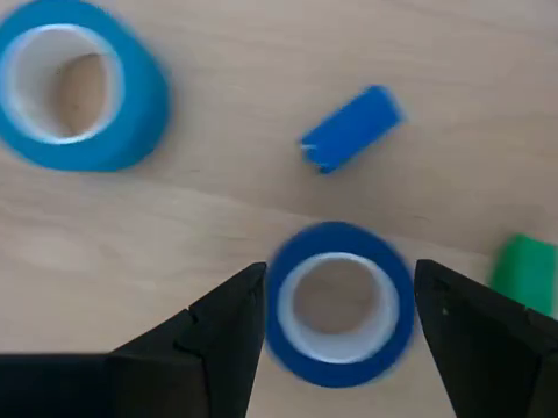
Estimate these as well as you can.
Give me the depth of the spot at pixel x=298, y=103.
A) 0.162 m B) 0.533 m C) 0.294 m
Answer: A)
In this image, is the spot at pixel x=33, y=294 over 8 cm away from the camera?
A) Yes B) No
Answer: A)
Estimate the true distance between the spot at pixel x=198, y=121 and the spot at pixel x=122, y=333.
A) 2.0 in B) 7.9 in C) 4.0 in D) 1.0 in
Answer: C)
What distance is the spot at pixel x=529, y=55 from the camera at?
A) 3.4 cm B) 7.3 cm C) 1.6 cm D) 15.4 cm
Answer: D)
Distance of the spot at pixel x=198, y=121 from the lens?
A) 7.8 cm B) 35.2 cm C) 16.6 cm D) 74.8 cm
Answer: C)
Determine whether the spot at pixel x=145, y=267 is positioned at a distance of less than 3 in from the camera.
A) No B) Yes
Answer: A)
